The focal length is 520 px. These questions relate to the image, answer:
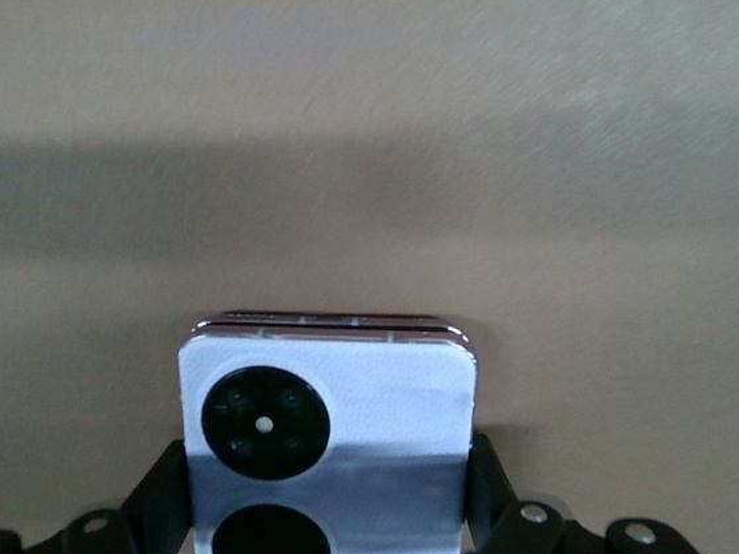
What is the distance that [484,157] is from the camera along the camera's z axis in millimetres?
124

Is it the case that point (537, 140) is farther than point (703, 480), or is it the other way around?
point (703, 480)

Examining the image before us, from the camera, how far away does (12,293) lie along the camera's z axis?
13.7 centimetres

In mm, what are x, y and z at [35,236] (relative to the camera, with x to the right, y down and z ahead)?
(-87, -11, 133)

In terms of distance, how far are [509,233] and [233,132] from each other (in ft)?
0.237

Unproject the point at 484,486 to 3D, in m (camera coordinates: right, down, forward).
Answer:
(0.028, 0.051, 0.125)

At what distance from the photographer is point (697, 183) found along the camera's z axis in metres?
0.124

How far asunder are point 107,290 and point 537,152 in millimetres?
116

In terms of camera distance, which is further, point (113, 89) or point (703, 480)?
point (703, 480)

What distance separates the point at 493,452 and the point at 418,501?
2.5cm

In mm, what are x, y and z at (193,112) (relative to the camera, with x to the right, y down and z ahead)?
(-43, -40, 123)

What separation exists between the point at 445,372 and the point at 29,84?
0.122 meters

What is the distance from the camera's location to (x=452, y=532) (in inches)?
5.28

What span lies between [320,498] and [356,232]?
0.068 m

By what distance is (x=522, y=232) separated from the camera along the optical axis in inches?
5.05

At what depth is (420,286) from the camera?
13.3cm

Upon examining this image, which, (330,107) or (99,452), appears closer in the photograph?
(330,107)

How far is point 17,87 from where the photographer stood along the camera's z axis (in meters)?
0.122

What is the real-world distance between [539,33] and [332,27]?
1.87 inches

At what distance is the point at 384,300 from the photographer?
13.4 cm

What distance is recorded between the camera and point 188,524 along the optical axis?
0.143m
